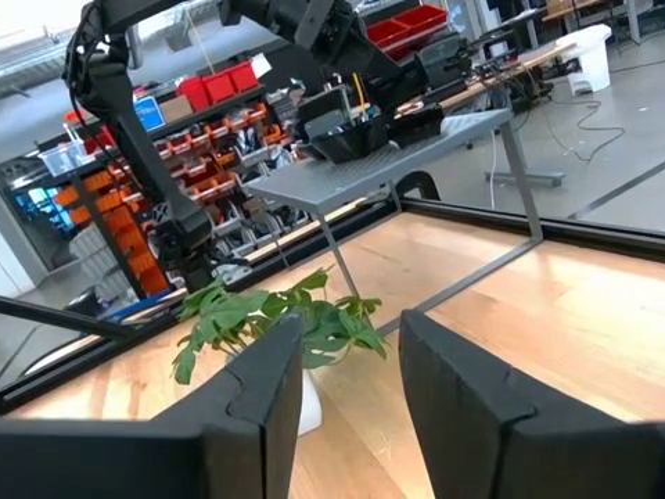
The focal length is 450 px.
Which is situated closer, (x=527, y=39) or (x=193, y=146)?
(x=193, y=146)

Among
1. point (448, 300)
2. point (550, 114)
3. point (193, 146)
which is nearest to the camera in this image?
point (448, 300)

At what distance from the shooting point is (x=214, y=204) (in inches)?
88.51

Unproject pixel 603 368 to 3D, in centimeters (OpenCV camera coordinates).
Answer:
(18.7, 8.2, 32.0)

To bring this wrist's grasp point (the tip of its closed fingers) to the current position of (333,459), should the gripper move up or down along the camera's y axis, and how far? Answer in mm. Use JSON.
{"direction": "down", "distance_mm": 137}

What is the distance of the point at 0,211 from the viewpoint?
159.46 inches

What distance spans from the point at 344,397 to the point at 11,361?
3685 mm

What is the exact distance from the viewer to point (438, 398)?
81mm

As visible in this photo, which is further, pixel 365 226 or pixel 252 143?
pixel 252 143

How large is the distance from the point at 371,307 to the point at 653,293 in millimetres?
227

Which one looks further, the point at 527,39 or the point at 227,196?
the point at 527,39

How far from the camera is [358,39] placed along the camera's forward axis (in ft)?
1.536

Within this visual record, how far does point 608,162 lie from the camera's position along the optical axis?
280.2cm

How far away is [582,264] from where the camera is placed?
0.445 m

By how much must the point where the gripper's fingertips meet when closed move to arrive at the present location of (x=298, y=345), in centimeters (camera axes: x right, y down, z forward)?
(-1.0, -0.1, -2.4)

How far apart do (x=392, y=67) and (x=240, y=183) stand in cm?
186.0

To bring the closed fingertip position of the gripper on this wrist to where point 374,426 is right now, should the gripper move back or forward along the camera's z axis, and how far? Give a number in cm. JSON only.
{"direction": "forward", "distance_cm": 23.8}

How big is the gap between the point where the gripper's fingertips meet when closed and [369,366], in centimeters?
32.6

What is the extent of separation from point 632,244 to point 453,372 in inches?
17.02

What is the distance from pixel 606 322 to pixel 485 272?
14.9 centimetres

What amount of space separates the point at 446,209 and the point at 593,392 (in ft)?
1.334

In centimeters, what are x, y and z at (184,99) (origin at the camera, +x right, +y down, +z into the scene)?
(-71.7, -72.9, 212.5)

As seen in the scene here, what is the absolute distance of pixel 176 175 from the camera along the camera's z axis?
2197 millimetres

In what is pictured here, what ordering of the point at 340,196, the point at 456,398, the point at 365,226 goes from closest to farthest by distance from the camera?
the point at 456,398
the point at 340,196
the point at 365,226

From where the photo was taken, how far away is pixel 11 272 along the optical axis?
4.169 m

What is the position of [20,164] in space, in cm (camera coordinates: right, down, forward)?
(-296.2, -81.0, 402.8)

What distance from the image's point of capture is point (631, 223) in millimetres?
2111
